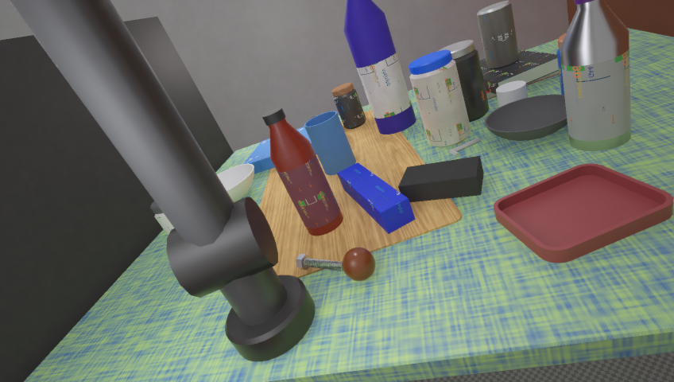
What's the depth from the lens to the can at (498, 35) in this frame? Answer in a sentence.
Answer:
Along the camera's viewing axis, the can at (498, 35) is 74.2 cm out.
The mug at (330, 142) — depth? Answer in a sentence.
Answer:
Relative to the camera, the mug at (330, 142) sits at a depth of 69.2 cm.
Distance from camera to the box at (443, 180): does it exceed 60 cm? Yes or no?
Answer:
no
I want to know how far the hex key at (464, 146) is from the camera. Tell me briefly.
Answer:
The depth of the hex key at (464, 146) is 61.4 cm.
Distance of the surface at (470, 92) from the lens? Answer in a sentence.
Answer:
From the look of it, the surface at (470, 92) is 67.0 cm from the camera.
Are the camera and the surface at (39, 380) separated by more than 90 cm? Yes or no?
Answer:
no
